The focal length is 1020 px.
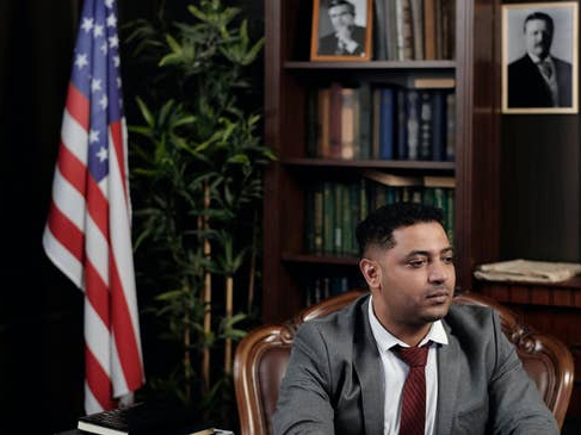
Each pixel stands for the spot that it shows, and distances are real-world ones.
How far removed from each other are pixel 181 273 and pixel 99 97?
2.32ft

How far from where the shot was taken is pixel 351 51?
3594mm

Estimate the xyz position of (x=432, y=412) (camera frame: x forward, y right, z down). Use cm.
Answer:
(213, 30, 41)

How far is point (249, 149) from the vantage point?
11.7ft

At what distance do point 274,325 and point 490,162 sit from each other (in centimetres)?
136

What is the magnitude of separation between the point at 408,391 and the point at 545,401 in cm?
47

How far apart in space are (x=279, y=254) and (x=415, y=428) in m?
1.60

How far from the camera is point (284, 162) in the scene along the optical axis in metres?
3.62

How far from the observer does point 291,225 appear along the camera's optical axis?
3695 millimetres

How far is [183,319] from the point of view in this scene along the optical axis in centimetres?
376

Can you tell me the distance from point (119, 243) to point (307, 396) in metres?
1.59

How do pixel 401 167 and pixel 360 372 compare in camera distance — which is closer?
pixel 360 372

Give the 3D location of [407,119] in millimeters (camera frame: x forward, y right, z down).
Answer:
(3546, 409, -343)

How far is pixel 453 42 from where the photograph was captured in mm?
3504

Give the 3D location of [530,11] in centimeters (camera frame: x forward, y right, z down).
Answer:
(363, 86, -74)

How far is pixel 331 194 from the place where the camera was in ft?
12.1

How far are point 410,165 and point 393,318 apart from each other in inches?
53.8

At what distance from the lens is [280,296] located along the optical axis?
3681 mm

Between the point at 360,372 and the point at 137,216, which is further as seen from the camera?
the point at 137,216

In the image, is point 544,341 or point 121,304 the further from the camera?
point 121,304

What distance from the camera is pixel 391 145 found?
11.7ft
